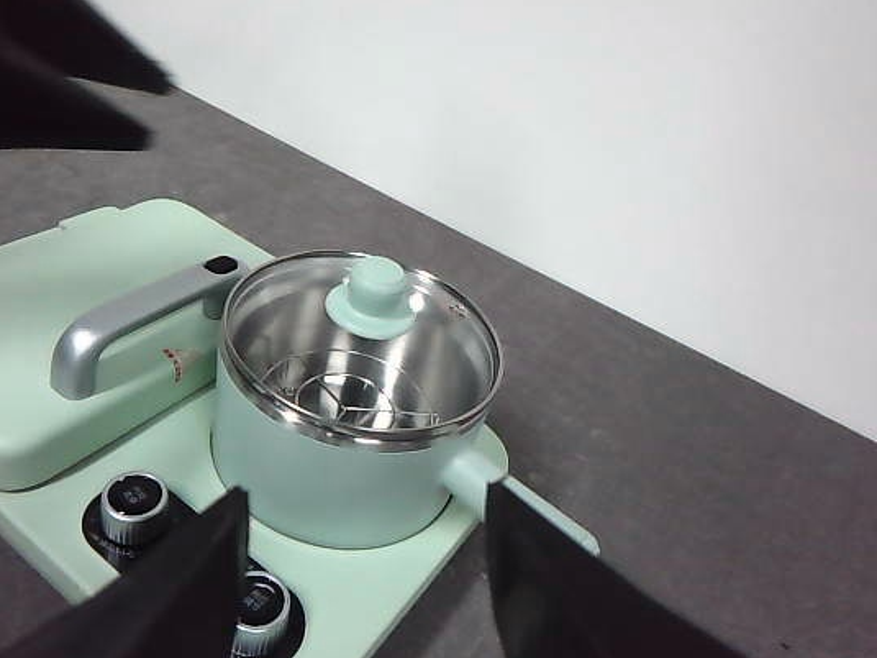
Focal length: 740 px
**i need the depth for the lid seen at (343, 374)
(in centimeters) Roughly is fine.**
about 45 centimeters

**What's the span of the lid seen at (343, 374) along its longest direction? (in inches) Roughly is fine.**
about 6 inches

